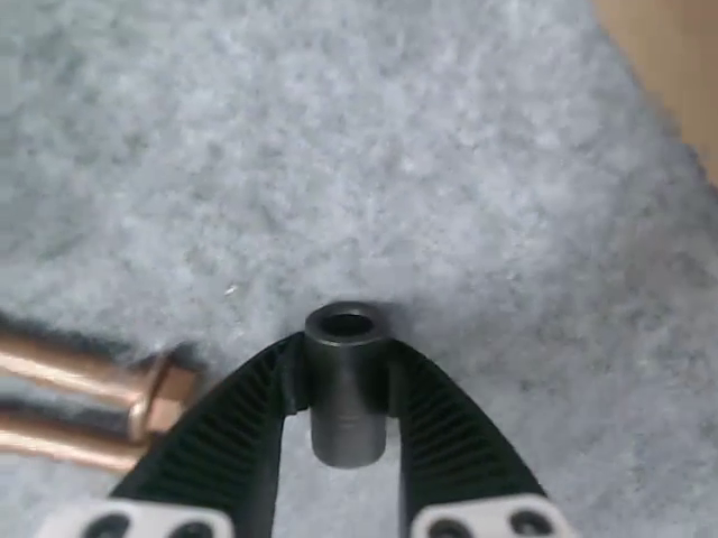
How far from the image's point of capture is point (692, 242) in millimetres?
110

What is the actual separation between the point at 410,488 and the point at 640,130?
8.1cm

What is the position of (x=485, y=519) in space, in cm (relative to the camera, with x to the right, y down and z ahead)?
(1.7, 3.7, 7.4)

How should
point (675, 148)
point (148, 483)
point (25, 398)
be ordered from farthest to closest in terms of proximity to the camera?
point (25, 398) → point (675, 148) → point (148, 483)

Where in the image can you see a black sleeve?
(346,392)

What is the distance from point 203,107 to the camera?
0.097m

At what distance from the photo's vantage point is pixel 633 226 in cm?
10.9

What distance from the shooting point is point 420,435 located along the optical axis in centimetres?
9.4

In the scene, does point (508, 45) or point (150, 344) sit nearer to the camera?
point (508, 45)

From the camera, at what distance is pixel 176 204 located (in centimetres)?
10.5

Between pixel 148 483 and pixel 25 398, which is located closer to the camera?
pixel 148 483

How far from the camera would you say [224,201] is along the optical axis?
105 millimetres

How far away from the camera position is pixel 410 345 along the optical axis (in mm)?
120

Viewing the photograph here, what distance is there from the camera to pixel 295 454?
13.4 cm

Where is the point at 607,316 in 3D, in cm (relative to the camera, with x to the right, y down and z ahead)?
(5.5, 1.1, 11.8)

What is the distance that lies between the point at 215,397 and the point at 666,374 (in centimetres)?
10.6

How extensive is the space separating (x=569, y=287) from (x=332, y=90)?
6.7 cm

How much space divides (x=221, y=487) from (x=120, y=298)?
5.4 centimetres
